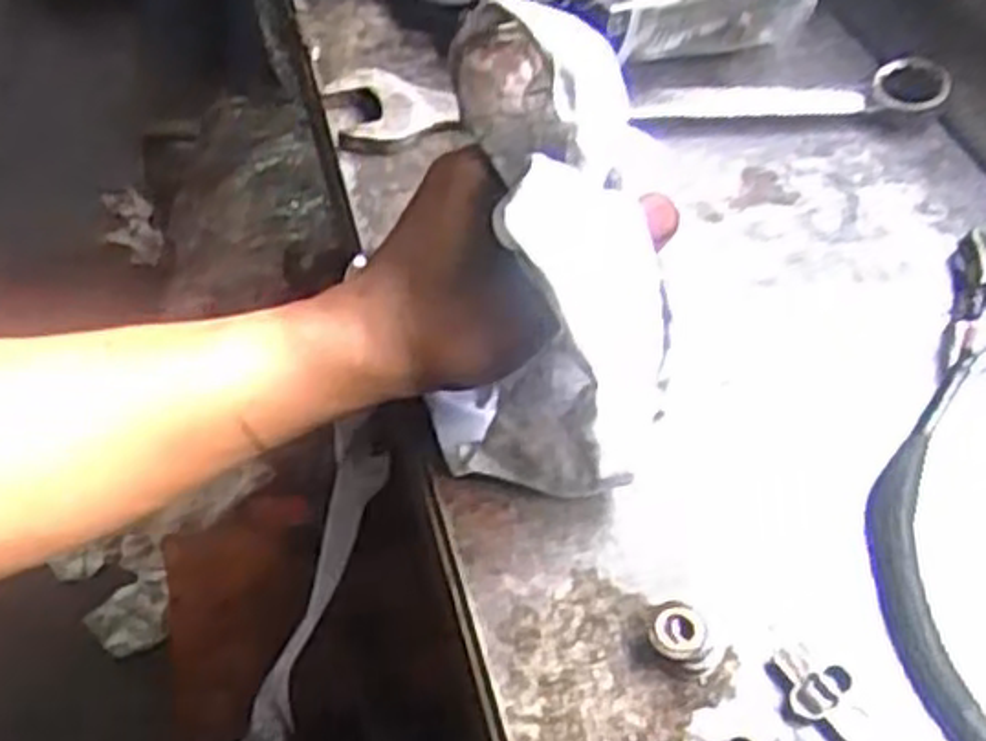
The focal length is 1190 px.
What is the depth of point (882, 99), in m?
0.515
